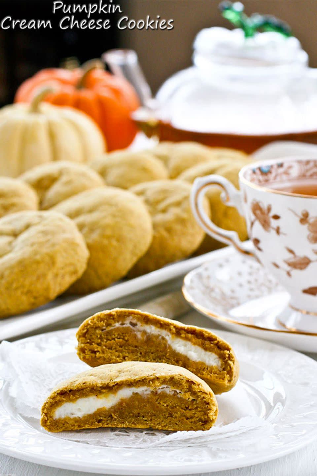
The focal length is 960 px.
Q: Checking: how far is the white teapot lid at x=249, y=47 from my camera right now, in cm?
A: Looks like 70.9 centimetres.
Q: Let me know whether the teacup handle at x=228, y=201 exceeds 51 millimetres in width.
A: Nope.
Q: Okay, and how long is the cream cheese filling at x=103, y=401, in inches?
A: 1.9 inches.
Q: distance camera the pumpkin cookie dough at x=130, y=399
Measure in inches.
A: Maybe 14.3 inches.
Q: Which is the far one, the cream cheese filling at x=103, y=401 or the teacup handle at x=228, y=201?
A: That would be the teacup handle.
